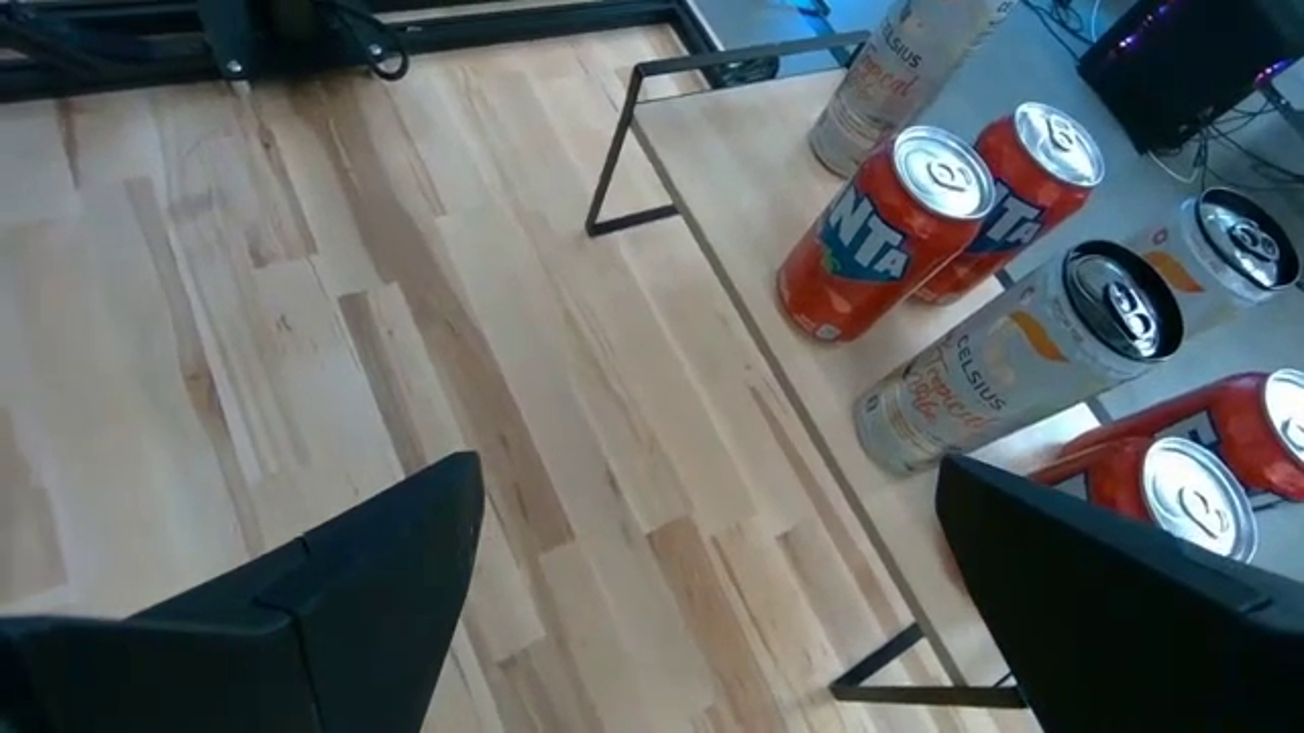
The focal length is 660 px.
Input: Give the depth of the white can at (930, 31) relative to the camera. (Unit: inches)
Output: 14.0 in
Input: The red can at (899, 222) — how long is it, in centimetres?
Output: 12.7 cm
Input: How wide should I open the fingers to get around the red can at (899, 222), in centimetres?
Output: 6.0 cm
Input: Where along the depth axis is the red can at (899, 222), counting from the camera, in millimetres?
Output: 305 mm
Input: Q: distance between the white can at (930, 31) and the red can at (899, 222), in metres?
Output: 0.132 m
